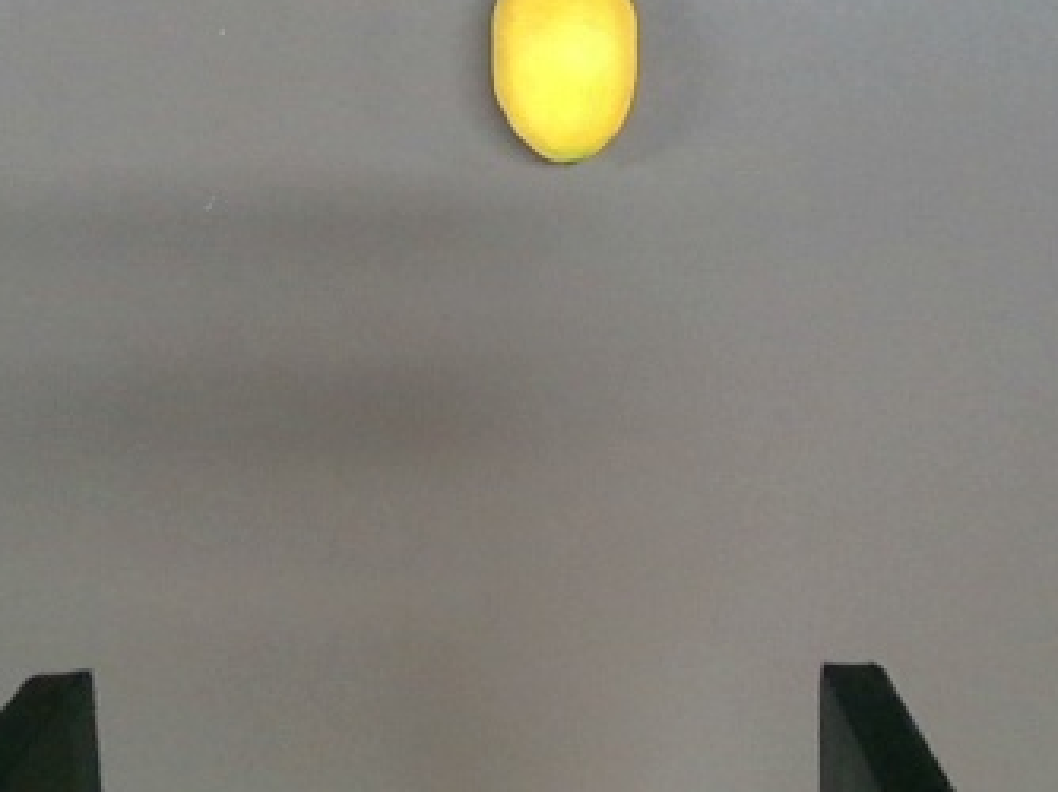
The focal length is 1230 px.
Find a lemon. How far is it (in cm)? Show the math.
Location: (565, 23)
Edges: (492, 53), (635, 53)
Size in the image = 635 - 492 = 143 px
Actual size ≈ 6.1 cm
Depth = focal length * actual size / size in the image = 1230 * 6.1 / 143 = 52.5 cm
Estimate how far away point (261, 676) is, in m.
0.63
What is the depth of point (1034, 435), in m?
0.58
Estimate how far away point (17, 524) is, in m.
0.62
